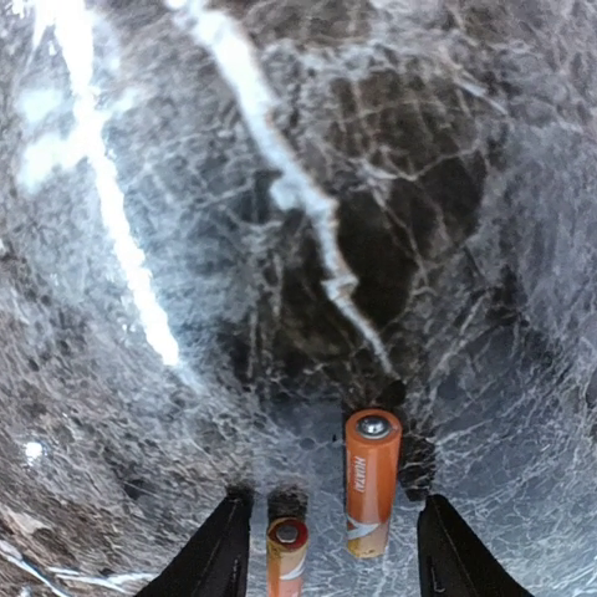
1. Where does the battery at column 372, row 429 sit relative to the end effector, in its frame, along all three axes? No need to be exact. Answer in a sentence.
The fingertips need to go 1cm to the right, 3cm up and 0cm back.
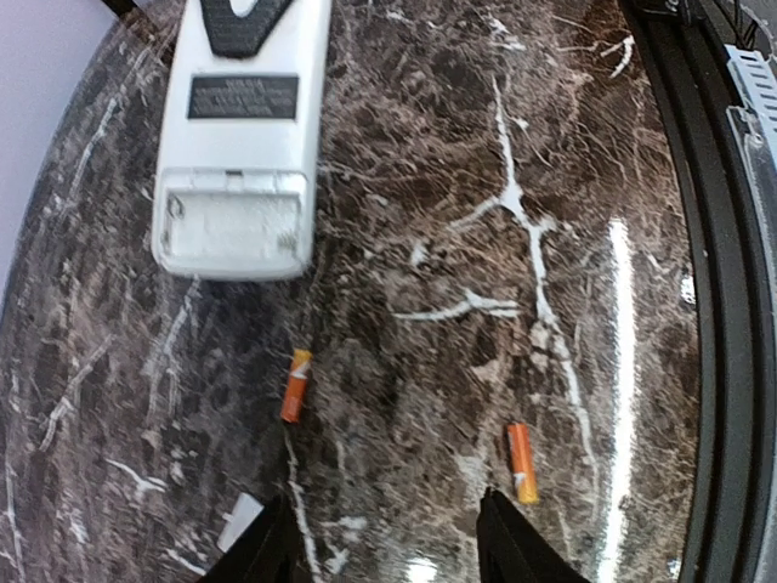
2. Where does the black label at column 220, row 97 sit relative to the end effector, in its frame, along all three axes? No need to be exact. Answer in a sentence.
The fingertips need to go 6cm to the left, 10cm up and 7cm forward.
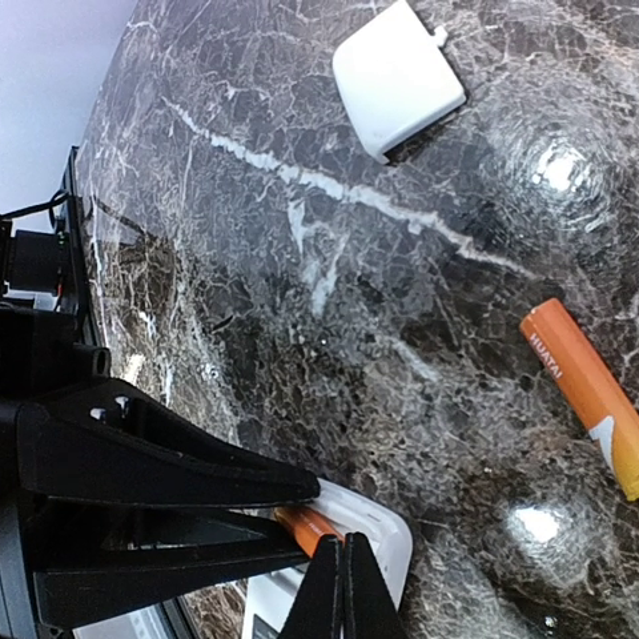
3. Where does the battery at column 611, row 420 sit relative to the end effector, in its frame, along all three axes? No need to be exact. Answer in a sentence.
The fingertips need to go 5cm to the right, 4cm up and 0cm back.
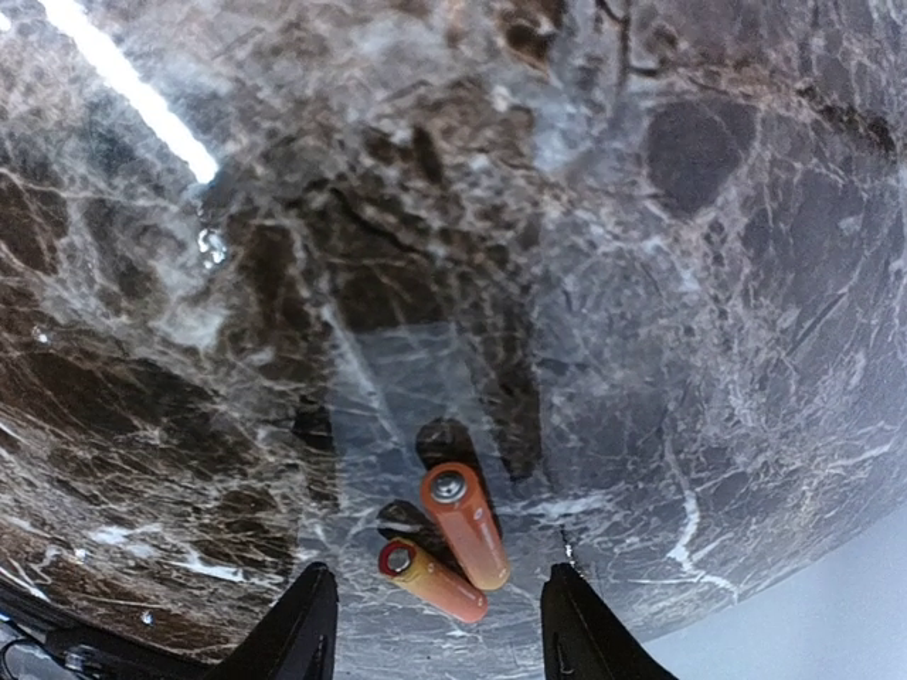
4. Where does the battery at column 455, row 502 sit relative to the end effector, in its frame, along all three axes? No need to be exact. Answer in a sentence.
The fingertips need to go 0cm to the right, 3cm up and 0cm back.
